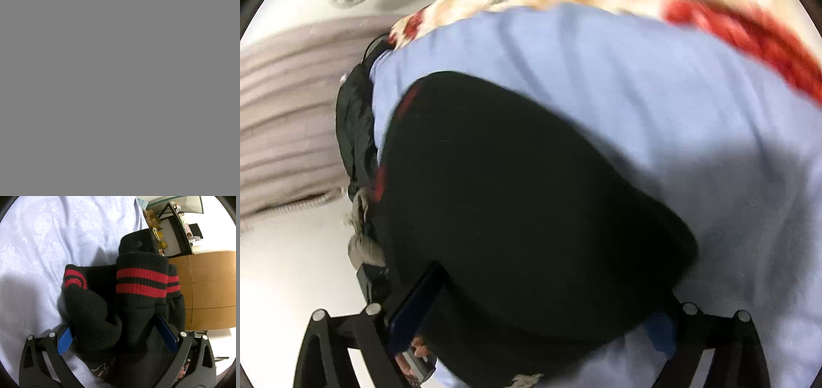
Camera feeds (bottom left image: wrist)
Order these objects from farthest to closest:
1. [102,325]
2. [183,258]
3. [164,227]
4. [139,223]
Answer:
[164,227] → [183,258] → [139,223] → [102,325]

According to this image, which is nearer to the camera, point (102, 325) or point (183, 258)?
point (102, 325)

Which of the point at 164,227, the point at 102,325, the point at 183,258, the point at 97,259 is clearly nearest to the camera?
the point at 102,325

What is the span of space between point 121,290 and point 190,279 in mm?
1387

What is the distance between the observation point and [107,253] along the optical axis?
0.474 ft

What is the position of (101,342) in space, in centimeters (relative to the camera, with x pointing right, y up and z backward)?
(-1.6, -5.0, -7.9)

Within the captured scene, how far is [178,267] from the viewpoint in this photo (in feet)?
3.58

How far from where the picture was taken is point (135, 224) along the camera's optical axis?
21.8cm

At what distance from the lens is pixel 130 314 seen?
0.09 meters

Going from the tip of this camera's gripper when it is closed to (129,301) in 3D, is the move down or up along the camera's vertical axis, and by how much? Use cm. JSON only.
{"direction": "up", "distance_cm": 2.5}

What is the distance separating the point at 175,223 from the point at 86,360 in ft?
7.07

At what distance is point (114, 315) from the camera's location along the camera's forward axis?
0.09 meters

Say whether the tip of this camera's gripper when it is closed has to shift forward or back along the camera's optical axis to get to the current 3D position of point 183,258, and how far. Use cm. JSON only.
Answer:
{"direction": "forward", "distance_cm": 86.3}

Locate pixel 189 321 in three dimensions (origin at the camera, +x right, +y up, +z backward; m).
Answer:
(1.171, -0.495, -1.071)

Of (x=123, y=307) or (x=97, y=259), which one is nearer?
(x=123, y=307)

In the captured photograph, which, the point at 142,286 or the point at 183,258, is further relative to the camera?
the point at 183,258

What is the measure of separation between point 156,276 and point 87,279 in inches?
3.23

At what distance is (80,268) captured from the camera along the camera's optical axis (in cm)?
10.5

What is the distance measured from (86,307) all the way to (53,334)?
0.05 metres

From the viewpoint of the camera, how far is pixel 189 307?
3.498 ft

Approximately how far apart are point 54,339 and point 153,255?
12.5cm

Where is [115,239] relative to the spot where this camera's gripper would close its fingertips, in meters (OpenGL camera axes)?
(-0.004, 0.135, -0.025)

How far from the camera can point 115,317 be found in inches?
3.60

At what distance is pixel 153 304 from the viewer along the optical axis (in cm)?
9.5

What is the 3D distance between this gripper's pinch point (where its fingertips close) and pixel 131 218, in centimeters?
26.7

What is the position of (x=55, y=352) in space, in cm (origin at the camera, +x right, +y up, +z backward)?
(-4.8, -4.7, -4.5)

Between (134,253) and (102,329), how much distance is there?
0.08m
